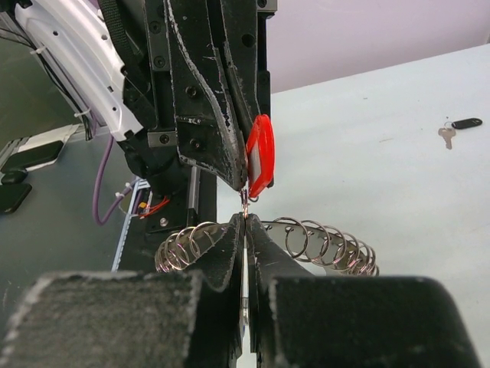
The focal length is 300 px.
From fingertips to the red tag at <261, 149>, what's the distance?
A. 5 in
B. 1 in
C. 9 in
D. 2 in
D. 2 in
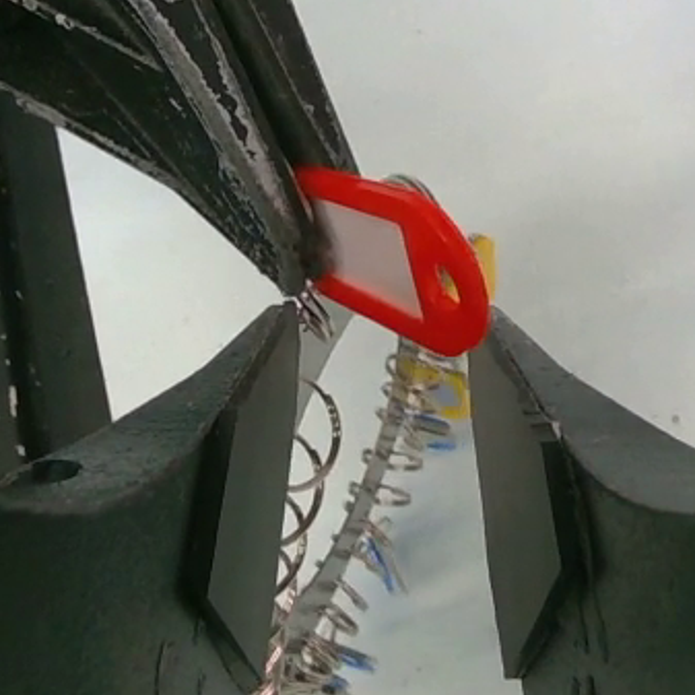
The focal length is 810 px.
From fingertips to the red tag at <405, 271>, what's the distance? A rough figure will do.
2 in
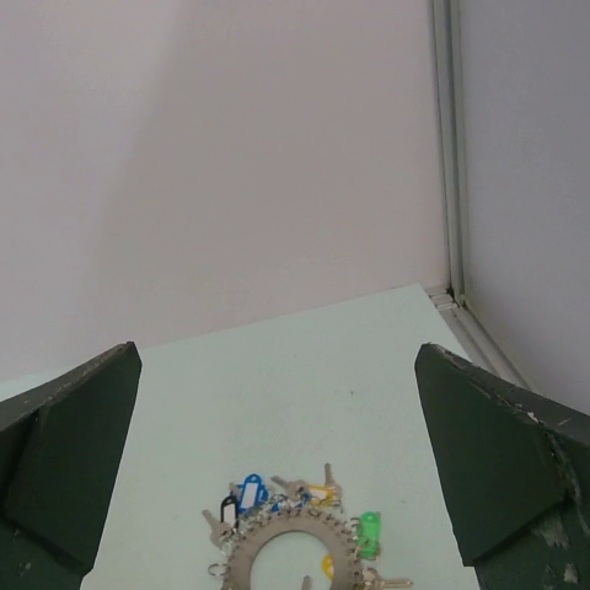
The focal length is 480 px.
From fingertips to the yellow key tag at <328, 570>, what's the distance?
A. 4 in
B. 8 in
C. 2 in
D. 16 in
D. 16 in
